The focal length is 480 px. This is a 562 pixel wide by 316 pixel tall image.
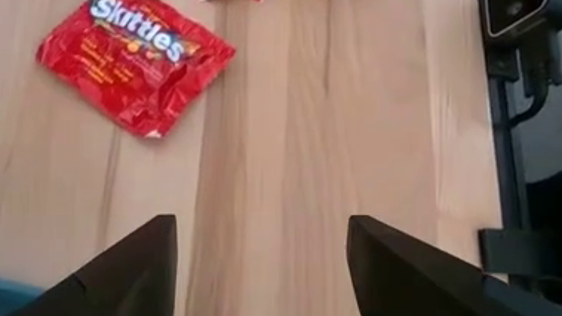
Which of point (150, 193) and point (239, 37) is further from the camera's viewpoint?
point (239, 37)

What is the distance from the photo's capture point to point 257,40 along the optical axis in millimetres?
291

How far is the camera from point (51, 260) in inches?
8.64

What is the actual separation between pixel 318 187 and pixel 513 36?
168 millimetres

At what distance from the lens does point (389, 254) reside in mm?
90

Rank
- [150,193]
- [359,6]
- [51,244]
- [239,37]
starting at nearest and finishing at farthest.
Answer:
1. [51,244]
2. [150,193]
3. [239,37]
4. [359,6]

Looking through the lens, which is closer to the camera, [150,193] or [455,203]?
[150,193]

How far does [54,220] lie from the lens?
22.5 centimetres

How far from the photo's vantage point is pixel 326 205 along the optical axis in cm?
27.4

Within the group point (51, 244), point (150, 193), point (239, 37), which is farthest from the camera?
point (239, 37)

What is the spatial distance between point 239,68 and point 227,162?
58mm

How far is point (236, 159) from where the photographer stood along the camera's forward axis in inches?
10.41

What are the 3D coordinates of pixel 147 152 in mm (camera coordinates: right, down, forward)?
(-71, -3, 250)

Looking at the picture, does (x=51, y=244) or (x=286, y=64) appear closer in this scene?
(x=51, y=244)

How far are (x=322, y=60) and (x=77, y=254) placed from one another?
0.594 feet

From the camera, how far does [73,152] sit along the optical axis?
0.237 meters

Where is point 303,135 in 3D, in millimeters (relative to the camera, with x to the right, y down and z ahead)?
(12, -13, 282)

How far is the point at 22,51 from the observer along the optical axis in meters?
0.244

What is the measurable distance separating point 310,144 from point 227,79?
61mm

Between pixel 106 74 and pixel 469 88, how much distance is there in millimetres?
231

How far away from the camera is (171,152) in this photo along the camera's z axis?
0.254m

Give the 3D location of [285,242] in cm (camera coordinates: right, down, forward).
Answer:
(0.2, 4.5, 26.0)

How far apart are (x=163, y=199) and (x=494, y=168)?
0.679ft
